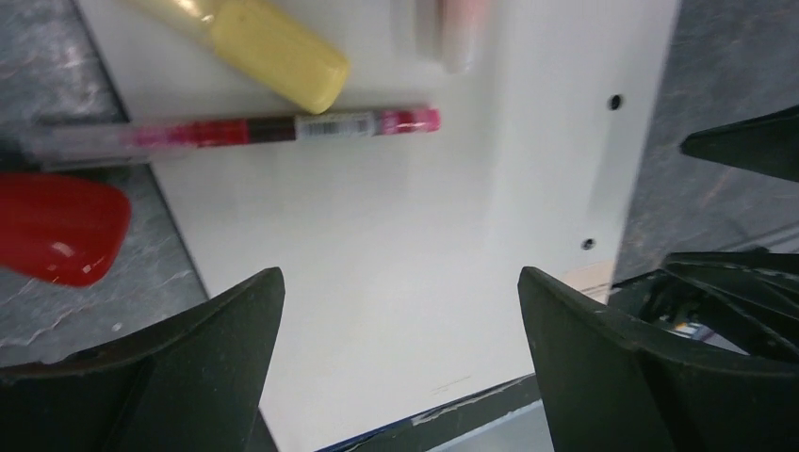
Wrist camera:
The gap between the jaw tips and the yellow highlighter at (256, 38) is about 9cm.
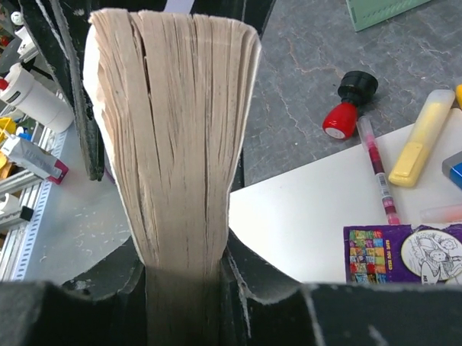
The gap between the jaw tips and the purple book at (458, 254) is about 24cm.
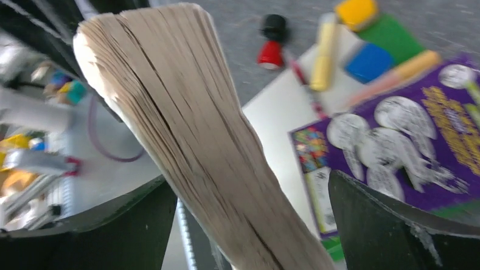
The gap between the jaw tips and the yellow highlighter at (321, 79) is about 24cm.
